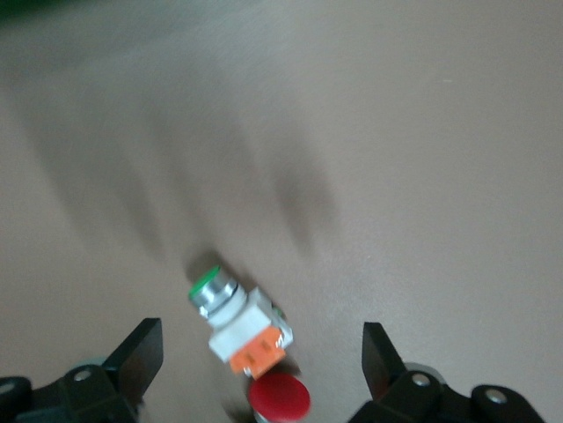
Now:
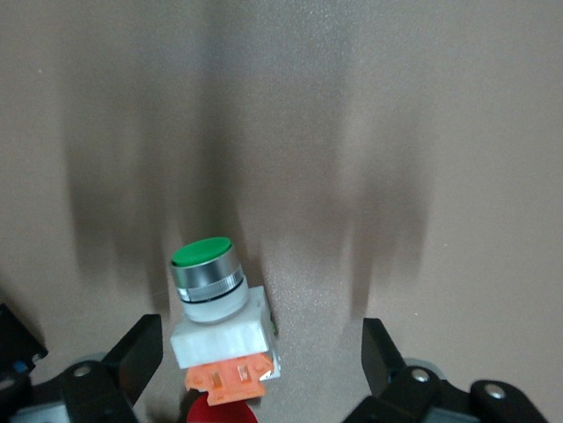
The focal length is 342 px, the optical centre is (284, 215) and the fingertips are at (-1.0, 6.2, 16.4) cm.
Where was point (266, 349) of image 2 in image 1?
[270, 322]
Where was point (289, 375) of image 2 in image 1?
[302, 339]
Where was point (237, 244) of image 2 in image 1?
[226, 268]
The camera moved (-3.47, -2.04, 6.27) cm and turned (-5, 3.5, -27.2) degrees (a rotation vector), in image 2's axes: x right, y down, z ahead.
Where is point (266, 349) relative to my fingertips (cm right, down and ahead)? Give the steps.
In image 1: (270, 322)
Lens distortion: small
Corrected for the turn = (270, 322) rotated by (5, -3.5, 27.2) degrees = (210, 269)
Parallax in y = 269 − 349 = -80 px
Pixels from centre = 269 − 215 = 54 px
Depth = (focal length × move down − pixels from centre × move ahead) ÷ parallax = (342 × (-2.04) − 54 × 6.27) ÷ (-80) = (-697.68 − 338.58) ÷ (-80) = -1036.26 ÷ (-80) = 13.0 cm
Right of the camera = (x − centre x) × depth ÷ focal length = (266 − 284) × 13.0 ÷ 342 = -0.7 cm
Down from the camera = (y − centre y) × depth ÷ focal length = (349 − 215) × 13.0 ÷ 342 = 5.1 cm
Offset = (right, down, depth) − fingertips = (-0.7, 5.1, 13.0) − (-1.0, 6.2, 16.4) = (0.3, -1.1, -3.4) cm
Between the fingers? maybe
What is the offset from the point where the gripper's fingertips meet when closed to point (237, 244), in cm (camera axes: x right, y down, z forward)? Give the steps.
In image 1: (226, 268)
Lens distortion: small
Corrected for the turn = (226, 268) rotated by (5, -3.5, 27.2) degrees = (194, 202)
Parallax in x = 194 − 237 = -43 px
Pixels from centre = 194 − 284 = -90 px
Depth = (focal length × move right − pixels from centre × move ahead) ÷ parallax = (342 × (-3.47) − (-90) × 6.27) ÷ (-43) = (-1186.74 − (-564.3)) ÷ (-43) = -622.44 ÷ (-43) = 14.5 cm
Right of the camera = (x − centre x) × depth ÷ focal length = (237 − 284) × 14.5 ÷ 342 = -2.0 cm
Down from the camera = (y − centre y) × depth ÷ focal length = (244 − 215) × 14.5 ÷ 342 = 1.2 cm
Offset = (right, down, depth) − fingertips = (-2.0, 1.2, 14.5) − (-1.0, 6.2, 16.4) = (-1.0, -5.0, -1.9) cm
Between the fingers? no
